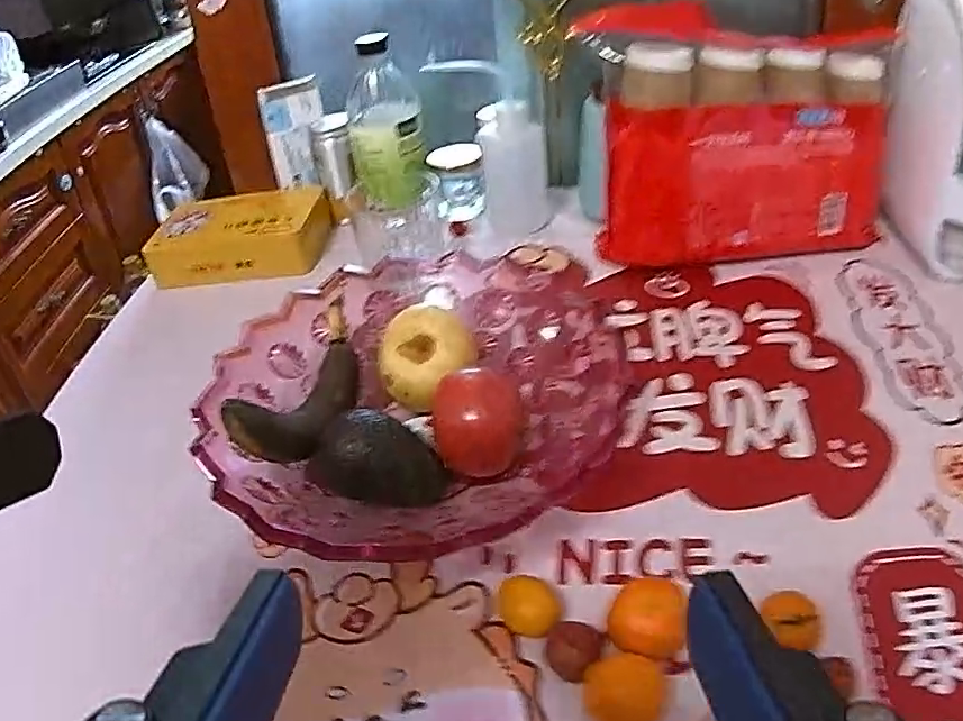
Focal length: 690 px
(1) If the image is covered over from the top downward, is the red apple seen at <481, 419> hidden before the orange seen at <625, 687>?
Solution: Yes
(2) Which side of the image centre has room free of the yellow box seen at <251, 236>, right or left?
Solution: Right
